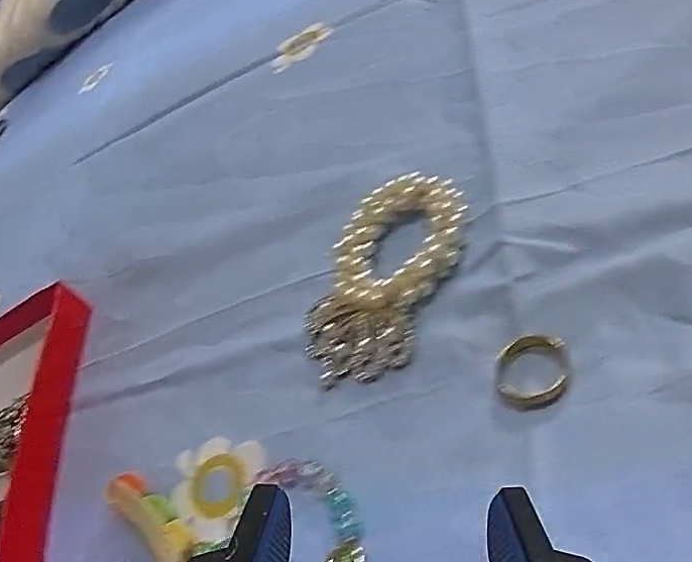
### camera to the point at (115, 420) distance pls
275 mm

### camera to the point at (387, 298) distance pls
221 mm

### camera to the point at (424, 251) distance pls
223 mm

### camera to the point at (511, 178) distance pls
232 mm

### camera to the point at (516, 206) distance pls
223 mm

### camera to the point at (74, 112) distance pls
603 mm

